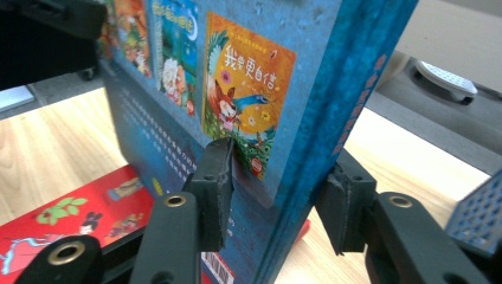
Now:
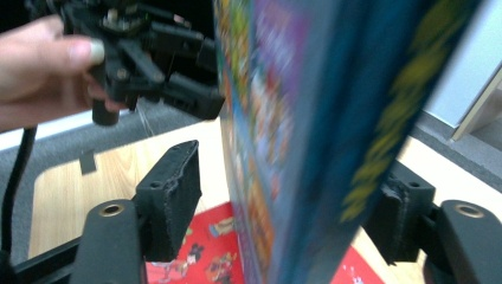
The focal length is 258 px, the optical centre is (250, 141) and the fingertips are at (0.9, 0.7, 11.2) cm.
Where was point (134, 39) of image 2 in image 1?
out of view
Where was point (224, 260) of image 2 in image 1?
[127, 223]
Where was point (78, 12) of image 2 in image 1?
out of view
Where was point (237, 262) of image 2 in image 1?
[144, 220]
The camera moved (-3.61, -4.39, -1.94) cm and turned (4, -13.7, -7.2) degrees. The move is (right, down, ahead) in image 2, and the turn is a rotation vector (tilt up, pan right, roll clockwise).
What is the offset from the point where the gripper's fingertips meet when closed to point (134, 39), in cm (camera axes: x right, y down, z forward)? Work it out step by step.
Same point in image 1: out of view, so can't triangulate
Depth by eye ≈ 19.6 cm
Right of the camera ≈ -8.9 cm
Down from the camera ≈ -7.9 cm
From the fingertips = (right, down, depth) − fingertips = (-8.9, -7.9, 19.6) − (0.9, 0.7, 11.2) = (-9.8, -8.6, 8.4) cm
Between the fingers? no
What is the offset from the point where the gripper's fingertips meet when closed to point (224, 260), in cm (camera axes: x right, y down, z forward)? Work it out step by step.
Same point in image 1: (127, 223)
Lens distortion: small
With the camera's turn undone = (127, 223) rotated by (-4, 13.7, 7.2) degrees = (185, 224)
Shift in x = 185 − 224 = -39 px
Pixels from centre = 185 − 250 = -65 px
Depth = (focal length × move right − pixels from centre × move ahead) ÷ shift = (258 × (-3.61) − (-65) × (-1.94)) ÷ (-39) = (-931.38 − 126.1) ÷ (-39) = -1057.48 ÷ (-39) = 27.1 cm
Right of the camera = (x − centre x) × depth ÷ focal length = (224 − 250) × 27.1 ÷ 258 = -2.7 cm
Down from the camera = (y − centre y) × depth ÷ focal length = (260 − 141) × 27.1 ÷ 258 = 12.5 cm
From the fingertips = (right, down, depth) − fingertips = (-2.7, 12.5, 27.1) − (0.9, 0.7, 11.2) = (-3.6, 11.8, 15.9) cm
Between the fingers? no
